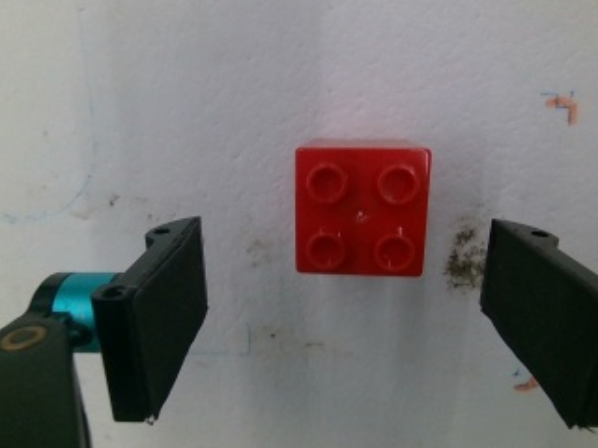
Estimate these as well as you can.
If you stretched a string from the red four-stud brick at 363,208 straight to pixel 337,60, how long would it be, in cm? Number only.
5.6

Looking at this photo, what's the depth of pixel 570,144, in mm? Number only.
121

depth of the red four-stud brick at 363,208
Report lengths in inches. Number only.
3.6

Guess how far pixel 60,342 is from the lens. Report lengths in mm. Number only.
64

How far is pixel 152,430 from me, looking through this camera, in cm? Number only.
16.4

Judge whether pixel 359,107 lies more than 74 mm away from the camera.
Yes

